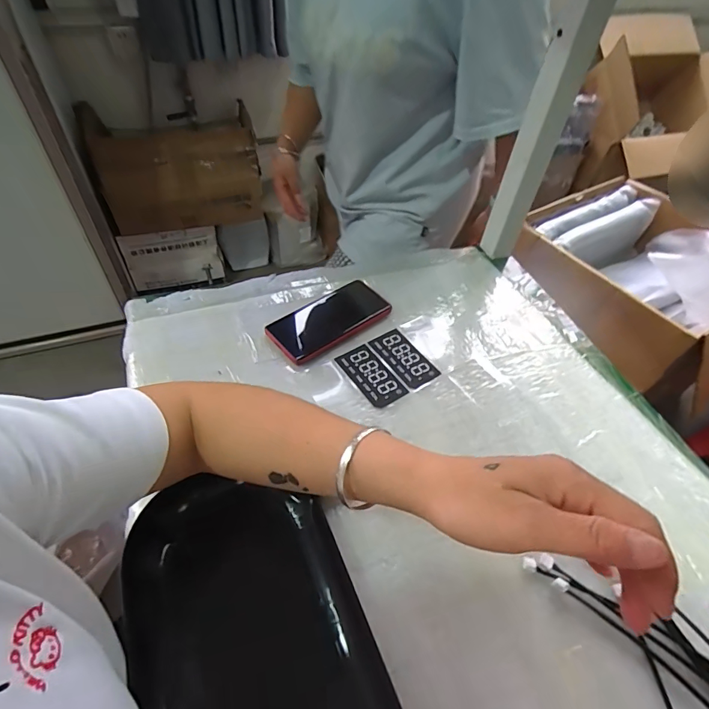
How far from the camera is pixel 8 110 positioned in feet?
3.276

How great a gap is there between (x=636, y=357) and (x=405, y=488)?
1.126 m

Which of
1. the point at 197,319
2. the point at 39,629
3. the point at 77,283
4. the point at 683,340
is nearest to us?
the point at 39,629

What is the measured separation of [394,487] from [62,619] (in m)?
0.182

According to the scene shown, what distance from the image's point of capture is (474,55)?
644 millimetres

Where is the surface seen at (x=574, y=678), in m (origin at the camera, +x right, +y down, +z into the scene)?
(0.176, 0.259, 0.340)

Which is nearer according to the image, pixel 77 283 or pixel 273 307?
pixel 273 307

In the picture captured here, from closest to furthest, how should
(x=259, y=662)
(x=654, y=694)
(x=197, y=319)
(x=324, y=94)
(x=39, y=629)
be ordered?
(x=39, y=629) < (x=654, y=694) < (x=259, y=662) < (x=197, y=319) < (x=324, y=94)

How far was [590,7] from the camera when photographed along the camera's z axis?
1.560 ft

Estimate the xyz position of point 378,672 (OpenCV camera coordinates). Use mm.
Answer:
(22, 288, 387)

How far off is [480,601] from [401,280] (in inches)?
17.60

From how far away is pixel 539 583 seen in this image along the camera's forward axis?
1.247ft

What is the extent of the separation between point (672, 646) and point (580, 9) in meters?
0.644

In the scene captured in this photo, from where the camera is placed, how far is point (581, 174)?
201.3 centimetres

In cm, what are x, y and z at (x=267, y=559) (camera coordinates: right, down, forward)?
(-8.6, 20.2, 42.0)

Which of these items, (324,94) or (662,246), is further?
(662,246)

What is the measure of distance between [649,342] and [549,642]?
989 millimetres

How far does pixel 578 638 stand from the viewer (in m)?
0.357

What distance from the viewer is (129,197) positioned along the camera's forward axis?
1.361m

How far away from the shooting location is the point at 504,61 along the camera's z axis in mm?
663

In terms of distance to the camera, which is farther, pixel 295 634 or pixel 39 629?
pixel 295 634

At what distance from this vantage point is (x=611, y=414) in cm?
51.0

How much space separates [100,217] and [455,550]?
137.2 centimetres
